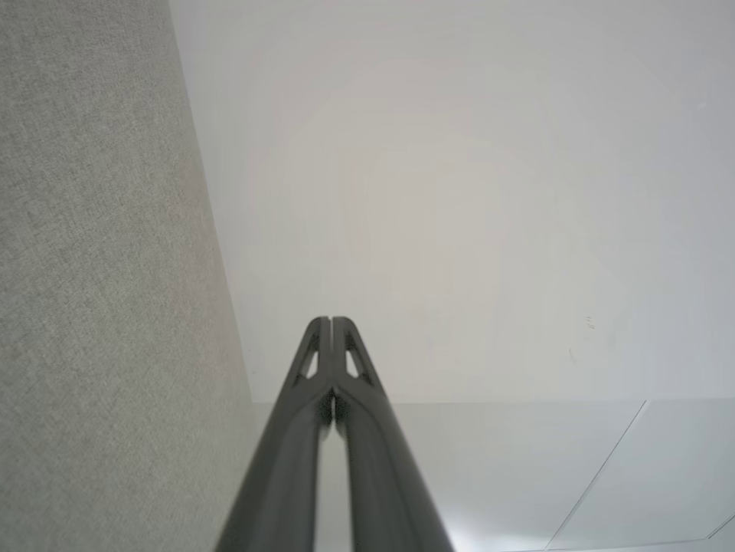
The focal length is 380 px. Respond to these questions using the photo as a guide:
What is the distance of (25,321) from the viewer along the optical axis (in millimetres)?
148

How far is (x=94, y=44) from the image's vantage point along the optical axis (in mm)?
192

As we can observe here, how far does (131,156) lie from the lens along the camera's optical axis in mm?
228

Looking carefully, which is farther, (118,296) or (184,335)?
(184,335)

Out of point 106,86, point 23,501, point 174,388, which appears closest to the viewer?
point 23,501

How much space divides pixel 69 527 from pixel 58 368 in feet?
0.274

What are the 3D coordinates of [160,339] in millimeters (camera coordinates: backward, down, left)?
(-263, 46, 150)

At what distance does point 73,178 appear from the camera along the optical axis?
0.176 metres

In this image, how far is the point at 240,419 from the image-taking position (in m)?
0.478

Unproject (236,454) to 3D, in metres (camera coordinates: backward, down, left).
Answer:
(-0.450, 0.217, 0.159)

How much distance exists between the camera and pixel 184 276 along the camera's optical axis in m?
0.309

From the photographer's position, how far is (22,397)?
14.8 centimetres

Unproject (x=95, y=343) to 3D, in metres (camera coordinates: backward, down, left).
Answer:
(-0.193, 0.037, 0.148)

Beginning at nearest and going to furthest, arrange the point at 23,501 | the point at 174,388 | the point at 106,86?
the point at 23,501 → the point at 106,86 → the point at 174,388

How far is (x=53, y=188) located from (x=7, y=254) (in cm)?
4.1

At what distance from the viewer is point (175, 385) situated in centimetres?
28.6

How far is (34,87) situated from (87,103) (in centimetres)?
3.7

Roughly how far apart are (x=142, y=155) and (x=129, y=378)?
14.8 cm

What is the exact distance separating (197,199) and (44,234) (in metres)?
0.199

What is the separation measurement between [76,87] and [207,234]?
20.6 cm

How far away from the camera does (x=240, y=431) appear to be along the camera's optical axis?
476 millimetres

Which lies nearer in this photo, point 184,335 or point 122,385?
point 122,385

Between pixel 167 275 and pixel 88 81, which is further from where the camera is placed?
pixel 167 275
